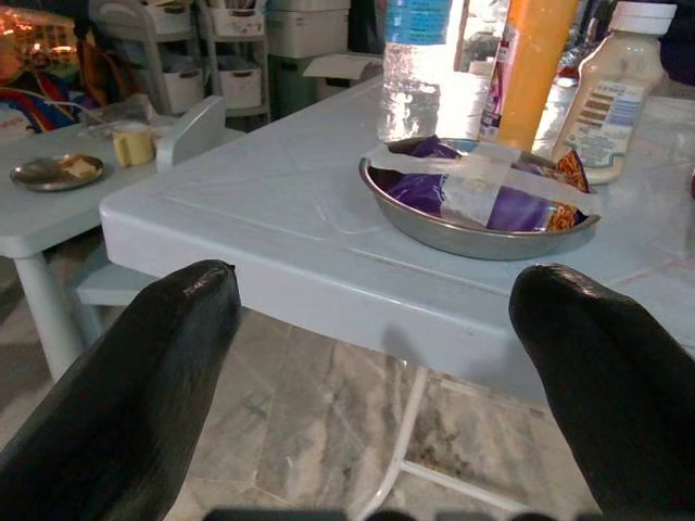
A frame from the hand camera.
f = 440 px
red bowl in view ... No
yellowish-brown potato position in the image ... Not in frame
